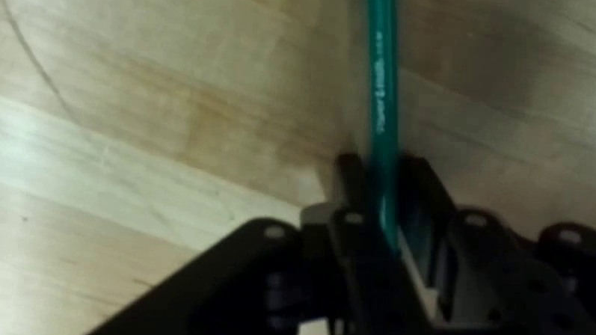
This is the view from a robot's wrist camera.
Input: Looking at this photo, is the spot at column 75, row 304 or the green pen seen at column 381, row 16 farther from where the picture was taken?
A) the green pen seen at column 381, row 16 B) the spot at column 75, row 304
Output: B
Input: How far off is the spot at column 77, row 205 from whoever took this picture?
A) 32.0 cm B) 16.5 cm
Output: B
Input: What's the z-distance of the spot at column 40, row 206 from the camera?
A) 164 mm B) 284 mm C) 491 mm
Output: A
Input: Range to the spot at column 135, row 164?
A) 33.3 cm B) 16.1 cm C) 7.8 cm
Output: B
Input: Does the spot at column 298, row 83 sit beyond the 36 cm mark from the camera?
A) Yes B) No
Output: B
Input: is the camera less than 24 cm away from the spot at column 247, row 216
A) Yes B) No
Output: A
